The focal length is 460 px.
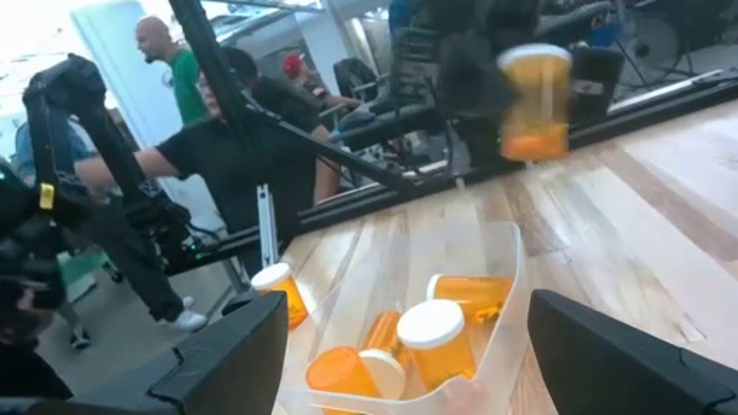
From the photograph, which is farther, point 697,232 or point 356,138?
point 356,138

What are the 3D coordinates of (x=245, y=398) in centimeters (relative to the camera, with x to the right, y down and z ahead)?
(-2.1, 3.3, 7.8)

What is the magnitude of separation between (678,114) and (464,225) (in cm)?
36.7

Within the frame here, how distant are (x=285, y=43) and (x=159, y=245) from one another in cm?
382.8

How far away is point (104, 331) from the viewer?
3.16 meters

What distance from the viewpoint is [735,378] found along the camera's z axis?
2.49 inches

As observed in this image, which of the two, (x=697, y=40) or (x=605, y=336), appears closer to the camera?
(x=605, y=336)

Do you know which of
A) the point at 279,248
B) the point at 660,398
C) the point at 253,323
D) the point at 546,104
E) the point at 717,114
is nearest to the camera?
the point at 660,398

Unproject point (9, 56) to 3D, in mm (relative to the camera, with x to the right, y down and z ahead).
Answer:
(-2746, -1154, 3544)

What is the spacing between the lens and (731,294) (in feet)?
1.05

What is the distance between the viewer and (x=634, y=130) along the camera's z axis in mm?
683

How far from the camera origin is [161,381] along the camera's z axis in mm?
62

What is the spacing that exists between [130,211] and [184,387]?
2.674 ft

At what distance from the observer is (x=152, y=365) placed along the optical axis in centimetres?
6.7

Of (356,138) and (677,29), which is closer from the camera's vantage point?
(356,138)

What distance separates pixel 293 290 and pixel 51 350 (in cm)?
356.4

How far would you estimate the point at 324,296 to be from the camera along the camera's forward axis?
22.20 inches

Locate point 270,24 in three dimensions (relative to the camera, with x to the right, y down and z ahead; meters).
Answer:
(-0.899, -1.668, 4.303)

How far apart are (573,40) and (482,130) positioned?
382 millimetres

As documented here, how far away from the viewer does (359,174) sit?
0.78 meters

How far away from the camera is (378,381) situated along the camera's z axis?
294 mm

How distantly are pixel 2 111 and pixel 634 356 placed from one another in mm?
4602

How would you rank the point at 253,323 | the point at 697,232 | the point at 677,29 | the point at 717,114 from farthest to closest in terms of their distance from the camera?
the point at 677,29, the point at 717,114, the point at 697,232, the point at 253,323
